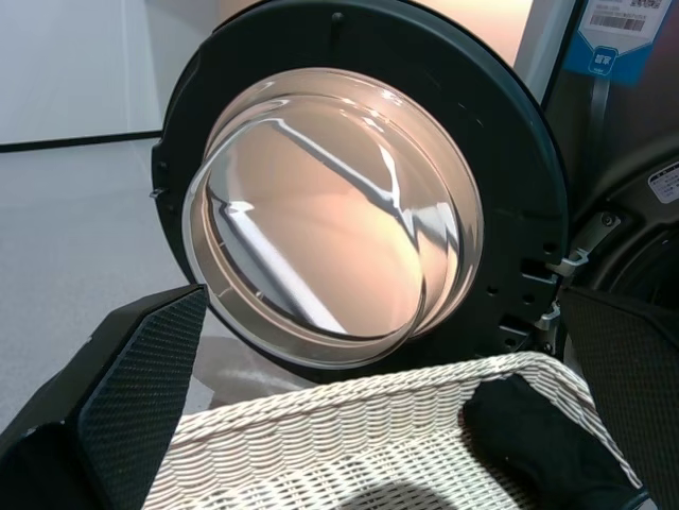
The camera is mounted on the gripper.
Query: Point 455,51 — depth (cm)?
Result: 29.3
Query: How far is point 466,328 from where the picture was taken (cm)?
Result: 40.8
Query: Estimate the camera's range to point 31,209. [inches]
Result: 44.6
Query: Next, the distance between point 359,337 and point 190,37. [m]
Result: 0.942
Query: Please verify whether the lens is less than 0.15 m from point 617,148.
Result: No.
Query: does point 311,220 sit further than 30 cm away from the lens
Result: Yes.
